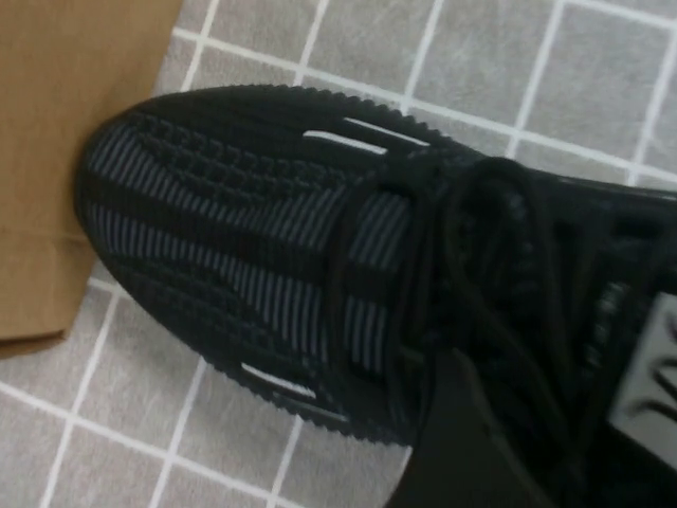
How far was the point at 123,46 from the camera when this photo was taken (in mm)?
208

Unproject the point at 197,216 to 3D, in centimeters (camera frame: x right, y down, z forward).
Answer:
(-3.8, -1.3, 17.6)

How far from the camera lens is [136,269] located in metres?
0.190

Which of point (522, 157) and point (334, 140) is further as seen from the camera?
point (522, 157)

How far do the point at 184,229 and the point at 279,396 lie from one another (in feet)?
0.178

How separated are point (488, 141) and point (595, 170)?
3.5cm

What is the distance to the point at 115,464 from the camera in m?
0.227

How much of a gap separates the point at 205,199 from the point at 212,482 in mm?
104

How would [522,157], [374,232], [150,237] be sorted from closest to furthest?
1. [374,232]
2. [150,237]
3. [522,157]

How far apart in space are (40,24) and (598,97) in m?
0.167

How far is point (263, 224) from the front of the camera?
0.167 meters

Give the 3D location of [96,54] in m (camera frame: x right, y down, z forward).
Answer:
(-0.072, -0.063, 0.196)

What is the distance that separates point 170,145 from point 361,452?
0.116 m

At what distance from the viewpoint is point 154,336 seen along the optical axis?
0.228 metres

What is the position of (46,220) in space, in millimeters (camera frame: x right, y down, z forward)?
(-89, -13, 199)

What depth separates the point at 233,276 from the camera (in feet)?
0.565

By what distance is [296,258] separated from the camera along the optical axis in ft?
0.529

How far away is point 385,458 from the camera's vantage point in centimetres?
21.3

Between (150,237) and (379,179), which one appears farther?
(150,237)

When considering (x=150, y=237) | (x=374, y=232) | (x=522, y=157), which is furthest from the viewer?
(x=522, y=157)

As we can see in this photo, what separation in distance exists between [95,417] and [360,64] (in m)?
0.156

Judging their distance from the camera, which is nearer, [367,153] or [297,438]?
[367,153]

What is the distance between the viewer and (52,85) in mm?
180
